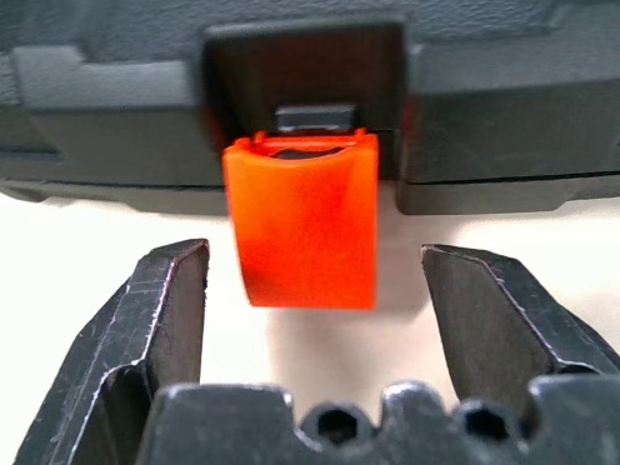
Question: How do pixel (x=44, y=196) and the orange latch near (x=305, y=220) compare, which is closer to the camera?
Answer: orange latch near (x=305, y=220)

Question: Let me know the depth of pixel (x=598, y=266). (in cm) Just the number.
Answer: 11.9

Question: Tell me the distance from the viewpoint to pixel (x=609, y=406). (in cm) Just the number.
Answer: 5.8

